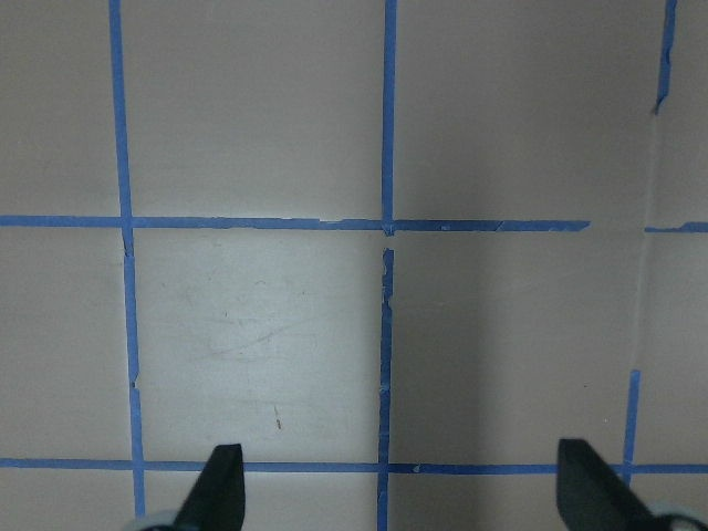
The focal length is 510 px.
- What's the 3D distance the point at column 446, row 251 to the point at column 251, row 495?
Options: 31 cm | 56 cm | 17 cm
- 31 cm
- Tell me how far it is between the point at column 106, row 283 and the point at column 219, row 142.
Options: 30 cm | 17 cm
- 17 cm
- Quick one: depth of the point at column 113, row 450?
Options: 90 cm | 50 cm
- 50 cm
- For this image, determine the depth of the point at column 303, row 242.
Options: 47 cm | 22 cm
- 47 cm
